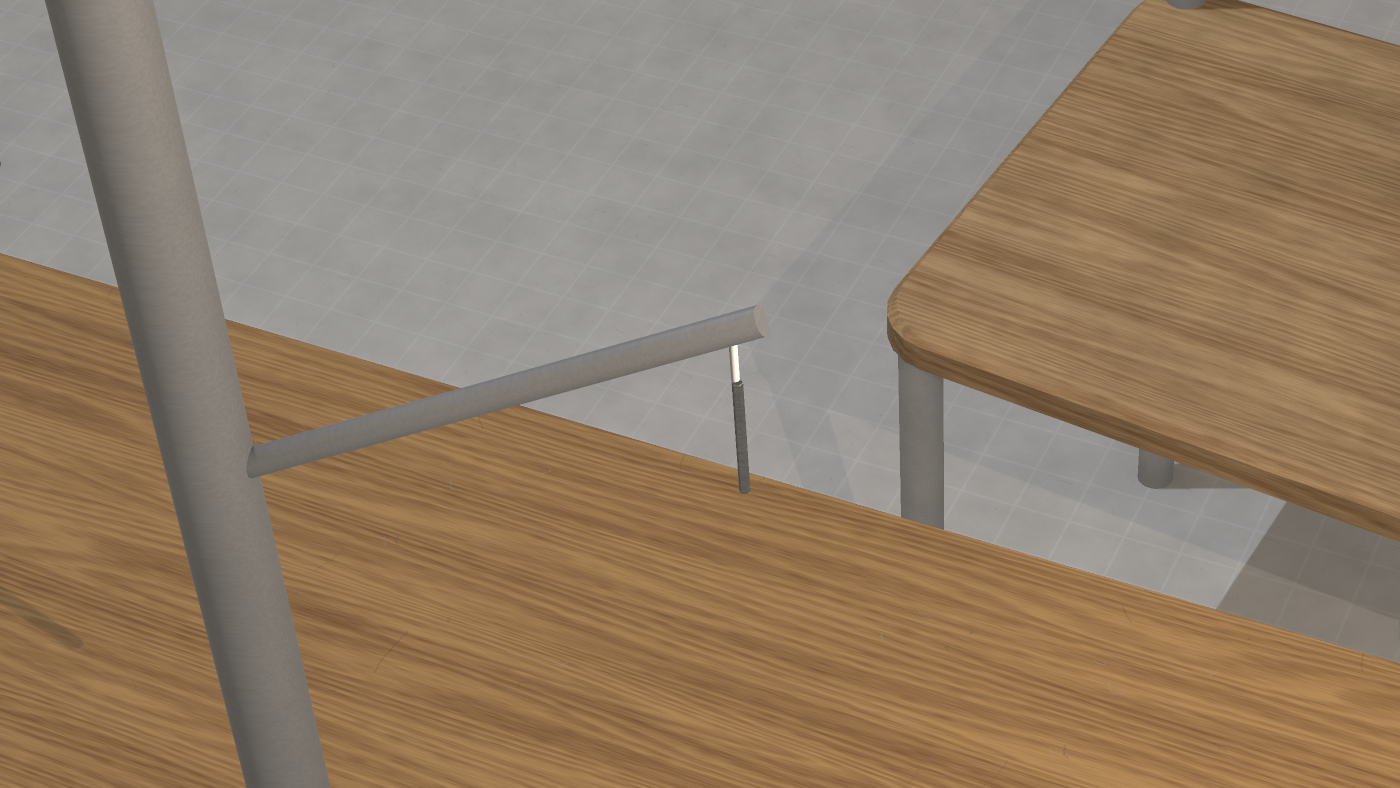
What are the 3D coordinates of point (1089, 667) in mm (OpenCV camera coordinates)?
(154, 108, 1139)

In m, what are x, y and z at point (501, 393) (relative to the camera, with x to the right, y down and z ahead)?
(-0.054, 0.000, 0.783)

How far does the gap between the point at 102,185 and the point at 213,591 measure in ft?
0.491

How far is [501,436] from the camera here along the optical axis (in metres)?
1.259

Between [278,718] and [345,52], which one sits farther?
[345,52]

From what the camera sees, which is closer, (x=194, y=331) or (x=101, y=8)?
(x=101, y=8)

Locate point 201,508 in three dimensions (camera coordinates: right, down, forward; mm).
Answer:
(-142, 32, 819)

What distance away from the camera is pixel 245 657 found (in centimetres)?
86.1

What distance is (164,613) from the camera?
1.192m

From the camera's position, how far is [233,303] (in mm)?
2532

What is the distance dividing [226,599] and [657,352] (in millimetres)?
167

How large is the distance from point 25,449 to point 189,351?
51.7 cm

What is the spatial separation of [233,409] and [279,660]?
9.9cm

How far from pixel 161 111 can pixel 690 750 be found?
18.12 inches

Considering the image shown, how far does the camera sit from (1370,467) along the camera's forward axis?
1644mm

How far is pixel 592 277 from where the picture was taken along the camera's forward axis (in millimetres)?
2529

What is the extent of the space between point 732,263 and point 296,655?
65.89 inches

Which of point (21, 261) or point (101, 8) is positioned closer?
point (101, 8)

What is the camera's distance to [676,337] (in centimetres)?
76.1

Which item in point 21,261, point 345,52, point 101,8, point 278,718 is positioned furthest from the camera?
point 345,52

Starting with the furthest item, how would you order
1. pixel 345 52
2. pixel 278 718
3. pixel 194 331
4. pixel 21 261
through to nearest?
pixel 345 52 → pixel 21 261 → pixel 278 718 → pixel 194 331

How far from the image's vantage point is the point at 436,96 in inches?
107.92

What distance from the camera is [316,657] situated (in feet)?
3.833
